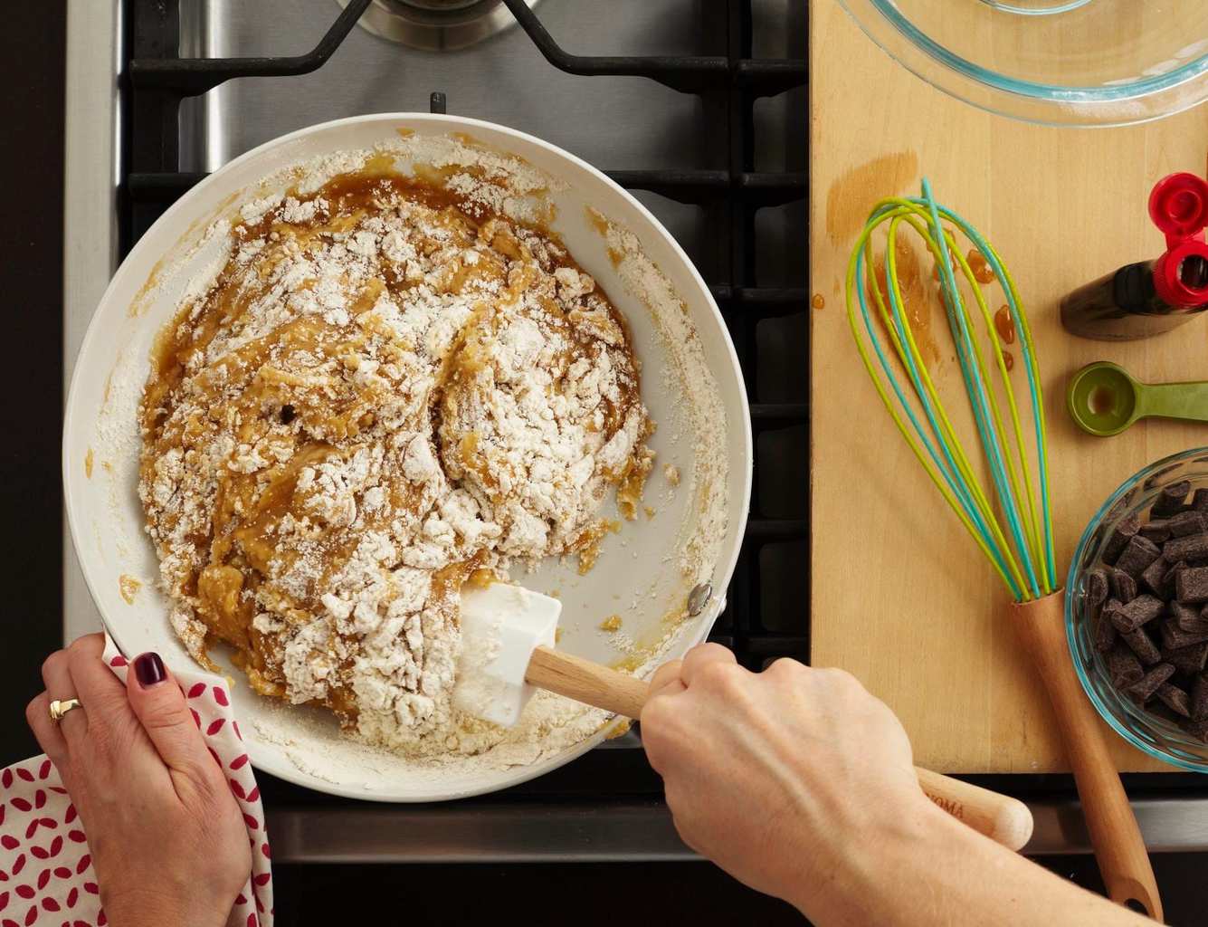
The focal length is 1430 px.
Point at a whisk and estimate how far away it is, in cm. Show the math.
Location: (1010, 482)
Edge pixels: (895, 197), (1155, 916)
Apparent size = √((1155 - 895)² + (916 - 197)²) = 765 px
Actual size ≈ 33.3 cm
Depth = focal length · actual size / apparent size = 1430 · 33.3 / 765 = 62.2 cm
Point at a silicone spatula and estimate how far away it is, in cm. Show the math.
Location: (536, 664)
Edge pixels: (462, 635), (1028, 825)
Apparent size = √((1028 - 462)² + (825 - 635)²) = 597 px
Actual size ≈ 24.8 cm
Depth = focal length · actual size / apparent size = 1430 · 24.8 / 597 = 59.4 cm
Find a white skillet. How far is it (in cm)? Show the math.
Location: (583, 597)
Edge pixels: (63, 446), (746, 458)
Apparent size = √((746 - 63)² + (458 - 446)²) = 683 px
Actual size ≈ 29.3 cm
Depth = focal length · actual size / apparent size = 1430 · 29.3 / 683 = 61.3 cm
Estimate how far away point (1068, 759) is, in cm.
63.1
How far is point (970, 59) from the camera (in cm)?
49.4
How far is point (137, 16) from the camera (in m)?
0.635
